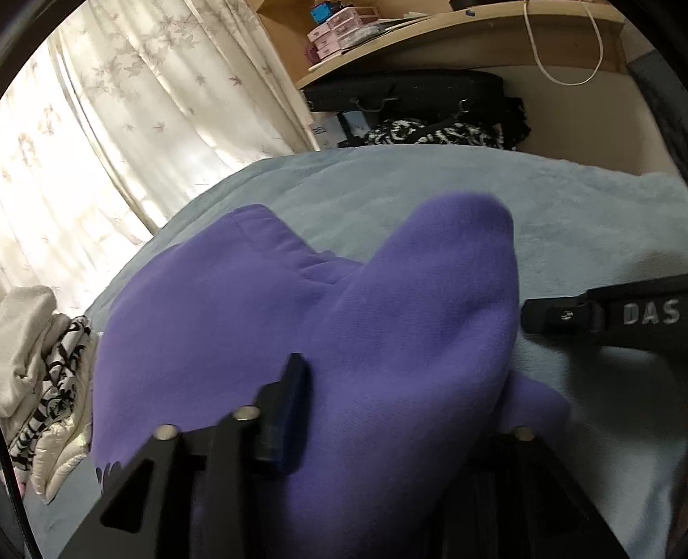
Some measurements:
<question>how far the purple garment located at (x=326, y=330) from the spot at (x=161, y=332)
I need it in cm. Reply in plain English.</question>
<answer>10.8 centimeters or so.</answer>
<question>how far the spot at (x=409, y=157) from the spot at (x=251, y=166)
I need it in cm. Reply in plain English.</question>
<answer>80.1 centimeters or so.</answer>
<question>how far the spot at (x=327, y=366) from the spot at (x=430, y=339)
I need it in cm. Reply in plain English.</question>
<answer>3.7 centimeters or so.</answer>
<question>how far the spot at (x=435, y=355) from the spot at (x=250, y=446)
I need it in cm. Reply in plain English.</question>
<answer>6.1 centimeters or so.</answer>
